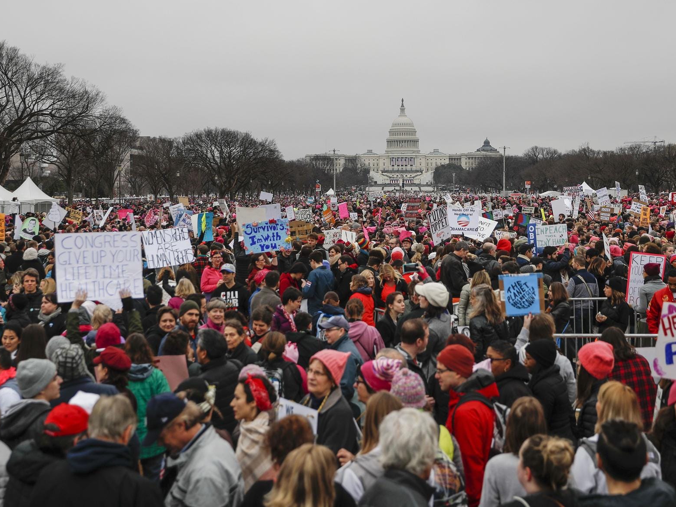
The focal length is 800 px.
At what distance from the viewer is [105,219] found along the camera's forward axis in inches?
988

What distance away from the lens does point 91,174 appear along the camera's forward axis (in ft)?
255

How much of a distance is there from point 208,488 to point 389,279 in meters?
5.93

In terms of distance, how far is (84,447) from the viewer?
368 centimetres

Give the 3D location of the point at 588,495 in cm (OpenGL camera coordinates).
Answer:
(119, -115, -383)

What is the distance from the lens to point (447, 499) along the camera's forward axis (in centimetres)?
425

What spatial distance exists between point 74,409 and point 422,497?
1.81 m

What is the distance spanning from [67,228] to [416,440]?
731 inches

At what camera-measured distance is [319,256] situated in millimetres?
10060

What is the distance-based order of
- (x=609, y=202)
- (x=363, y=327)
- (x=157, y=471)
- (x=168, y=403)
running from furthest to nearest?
1. (x=609, y=202)
2. (x=363, y=327)
3. (x=157, y=471)
4. (x=168, y=403)

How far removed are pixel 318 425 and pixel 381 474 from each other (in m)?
1.07

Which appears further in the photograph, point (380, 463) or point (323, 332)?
point (323, 332)

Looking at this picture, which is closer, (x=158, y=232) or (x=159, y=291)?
(x=159, y=291)

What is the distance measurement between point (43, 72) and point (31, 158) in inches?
875

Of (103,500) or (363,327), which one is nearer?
(103,500)

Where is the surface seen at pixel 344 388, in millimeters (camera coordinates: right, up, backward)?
(47, -980, -5785)

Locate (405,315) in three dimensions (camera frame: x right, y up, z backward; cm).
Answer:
(67, -62, -792)

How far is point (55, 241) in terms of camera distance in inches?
327

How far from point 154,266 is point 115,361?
19.7 ft

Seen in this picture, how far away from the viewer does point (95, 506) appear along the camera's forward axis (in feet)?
11.8

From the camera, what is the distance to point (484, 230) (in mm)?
16024

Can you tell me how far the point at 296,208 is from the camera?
33215mm

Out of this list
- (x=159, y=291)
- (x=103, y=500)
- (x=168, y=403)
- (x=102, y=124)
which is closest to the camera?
(x=103, y=500)
